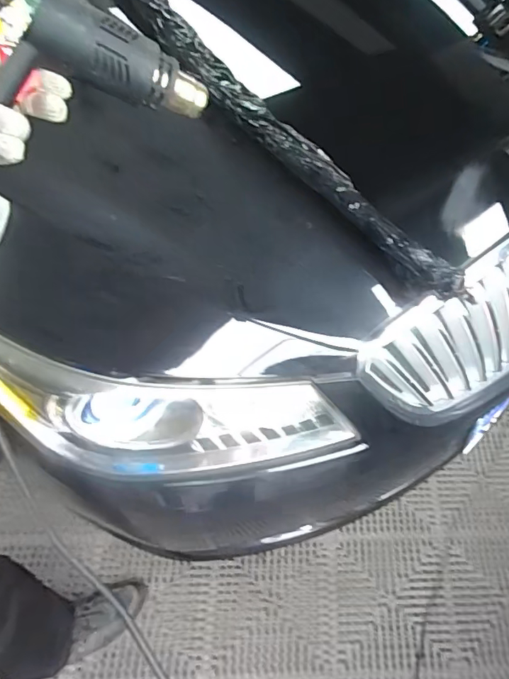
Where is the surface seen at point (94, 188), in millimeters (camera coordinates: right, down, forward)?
(-194, -195, 631)

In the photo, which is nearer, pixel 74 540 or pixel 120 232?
pixel 120 232

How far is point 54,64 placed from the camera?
40.8 centimetres

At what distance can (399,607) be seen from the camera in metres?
1.113

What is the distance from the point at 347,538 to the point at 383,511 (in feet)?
0.369

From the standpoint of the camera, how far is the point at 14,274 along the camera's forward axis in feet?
2.014

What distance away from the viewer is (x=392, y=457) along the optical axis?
791 millimetres

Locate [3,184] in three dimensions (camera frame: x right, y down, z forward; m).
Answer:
(-0.292, -0.190, 0.618)

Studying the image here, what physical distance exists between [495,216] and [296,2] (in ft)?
2.582

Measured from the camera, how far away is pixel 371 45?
48.92 inches

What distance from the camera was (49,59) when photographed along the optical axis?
15.92 inches

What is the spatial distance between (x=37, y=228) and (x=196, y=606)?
92.3cm

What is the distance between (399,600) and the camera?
1121mm

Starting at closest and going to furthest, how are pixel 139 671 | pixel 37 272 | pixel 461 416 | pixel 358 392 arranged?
pixel 37 272, pixel 358 392, pixel 461 416, pixel 139 671

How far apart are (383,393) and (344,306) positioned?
16.0 centimetres

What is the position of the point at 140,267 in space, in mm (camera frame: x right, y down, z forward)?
(-135, -94, 621)

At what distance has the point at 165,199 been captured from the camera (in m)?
0.642

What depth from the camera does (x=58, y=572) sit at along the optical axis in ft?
3.892

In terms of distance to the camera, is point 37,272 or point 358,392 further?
point 358,392

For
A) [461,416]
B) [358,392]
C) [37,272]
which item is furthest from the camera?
[461,416]

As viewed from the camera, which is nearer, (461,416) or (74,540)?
(461,416)

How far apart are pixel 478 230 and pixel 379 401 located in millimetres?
544

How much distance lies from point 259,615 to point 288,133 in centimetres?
103.7
